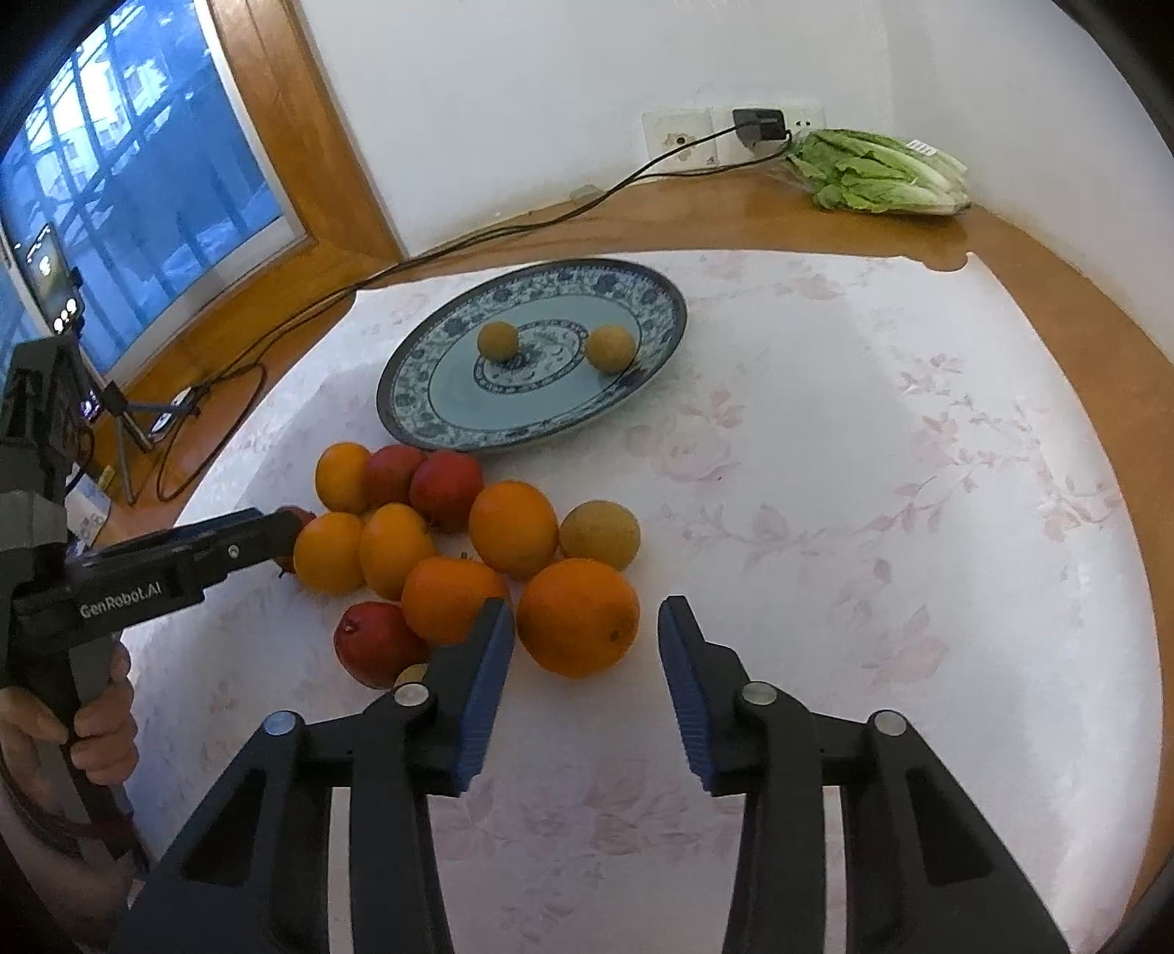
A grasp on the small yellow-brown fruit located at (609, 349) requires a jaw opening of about 0.023 m.
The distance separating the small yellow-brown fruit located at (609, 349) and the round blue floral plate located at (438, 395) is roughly 0.101 m.
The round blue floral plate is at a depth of 0.238 m.
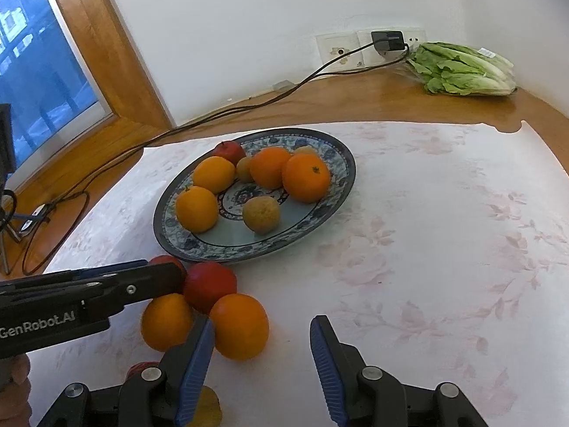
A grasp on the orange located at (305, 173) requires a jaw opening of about 0.035 m.
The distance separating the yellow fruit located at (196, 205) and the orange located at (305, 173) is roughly 0.083 m.
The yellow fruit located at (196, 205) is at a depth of 0.195 m.
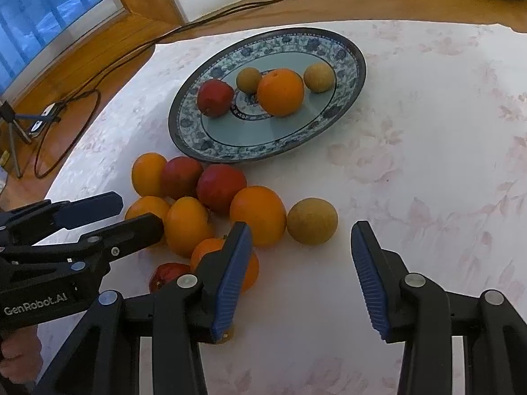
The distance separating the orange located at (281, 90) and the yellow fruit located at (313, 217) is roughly 0.096 m.
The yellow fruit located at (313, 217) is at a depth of 0.137 m.
